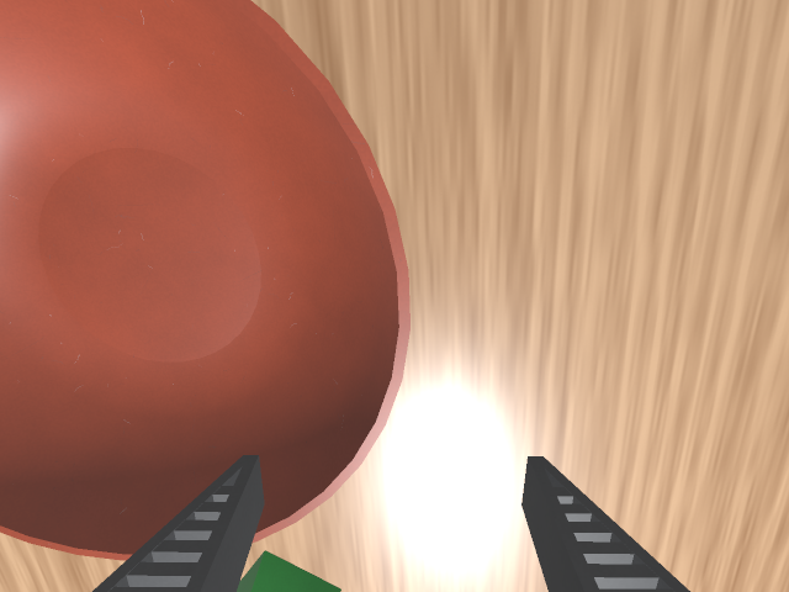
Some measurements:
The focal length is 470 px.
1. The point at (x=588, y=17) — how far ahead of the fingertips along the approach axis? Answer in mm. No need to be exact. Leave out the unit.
59
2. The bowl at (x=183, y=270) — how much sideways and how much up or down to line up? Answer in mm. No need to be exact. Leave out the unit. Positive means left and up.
(+73, +38)
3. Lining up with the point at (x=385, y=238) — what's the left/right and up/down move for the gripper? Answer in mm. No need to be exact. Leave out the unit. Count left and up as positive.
(+2, +59)
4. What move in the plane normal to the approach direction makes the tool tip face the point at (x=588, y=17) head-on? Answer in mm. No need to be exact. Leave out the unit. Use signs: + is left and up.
(-57, +115)
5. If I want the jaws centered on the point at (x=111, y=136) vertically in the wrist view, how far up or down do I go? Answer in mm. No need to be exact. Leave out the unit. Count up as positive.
+82
